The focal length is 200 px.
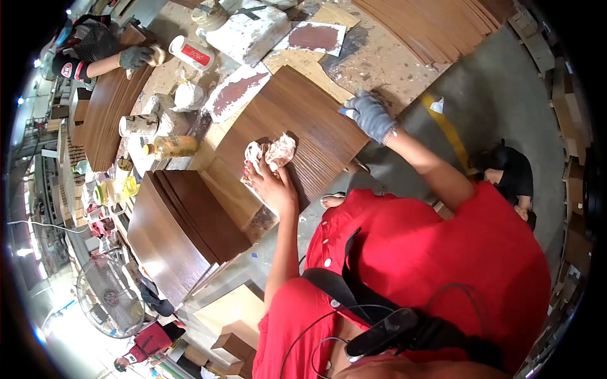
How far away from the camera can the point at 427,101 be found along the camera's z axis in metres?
1.182

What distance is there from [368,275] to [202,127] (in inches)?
24.95

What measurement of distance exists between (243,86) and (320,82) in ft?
0.764

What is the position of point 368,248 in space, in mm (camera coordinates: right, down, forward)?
(72, 64, 204)

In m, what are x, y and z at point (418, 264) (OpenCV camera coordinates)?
(0.111, 0.070, 0.154)

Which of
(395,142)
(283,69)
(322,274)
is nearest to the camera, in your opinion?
(322,274)

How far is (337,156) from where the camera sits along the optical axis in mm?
482

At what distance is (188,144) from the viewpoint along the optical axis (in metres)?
0.528

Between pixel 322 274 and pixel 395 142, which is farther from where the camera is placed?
pixel 395 142

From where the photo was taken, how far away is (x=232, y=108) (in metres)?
0.529

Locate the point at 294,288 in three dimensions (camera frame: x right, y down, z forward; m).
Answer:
(-0.013, 0.138, 0.255)

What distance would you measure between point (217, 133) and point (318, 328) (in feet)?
1.908

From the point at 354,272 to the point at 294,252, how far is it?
0.254 metres

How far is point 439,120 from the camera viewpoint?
1.182 metres

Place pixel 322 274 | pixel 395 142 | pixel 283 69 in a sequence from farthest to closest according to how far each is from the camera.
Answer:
pixel 283 69 → pixel 395 142 → pixel 322 274

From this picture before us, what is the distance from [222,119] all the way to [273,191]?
29.7cm

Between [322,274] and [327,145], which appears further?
[327,145]

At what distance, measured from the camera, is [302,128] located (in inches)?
19.13

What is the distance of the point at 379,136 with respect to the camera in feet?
1.149

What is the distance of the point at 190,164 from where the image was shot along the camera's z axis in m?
0.600

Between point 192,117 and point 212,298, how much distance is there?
84.12 inches

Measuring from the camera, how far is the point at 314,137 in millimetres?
485

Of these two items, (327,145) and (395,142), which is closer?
(395,142)
